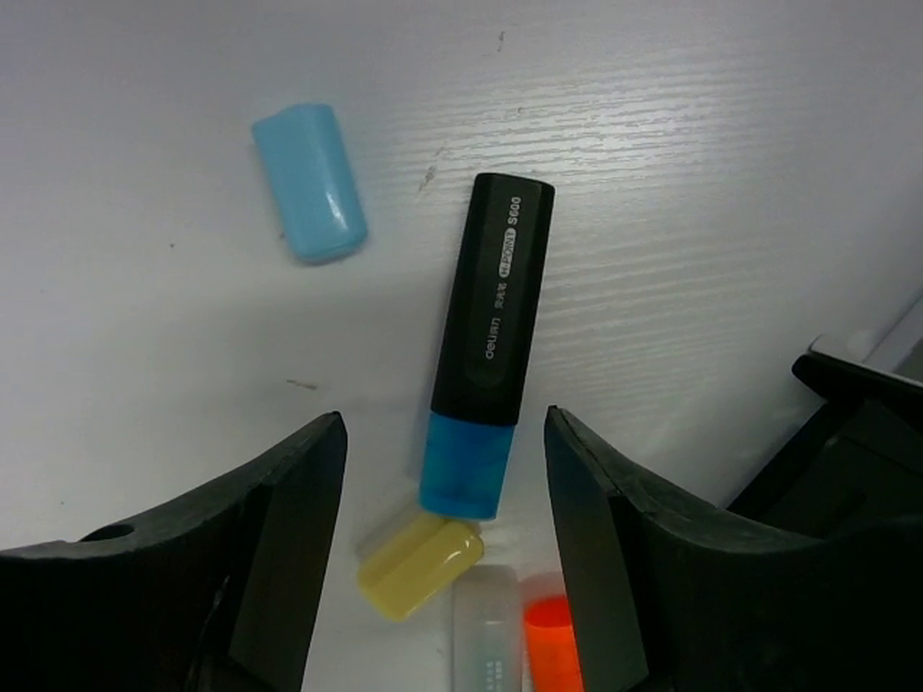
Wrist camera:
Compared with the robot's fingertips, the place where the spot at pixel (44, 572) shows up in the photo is lower.
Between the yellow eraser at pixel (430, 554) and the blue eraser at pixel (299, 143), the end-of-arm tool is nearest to the yellow eraser.
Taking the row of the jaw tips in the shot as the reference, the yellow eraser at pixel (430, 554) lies below it.
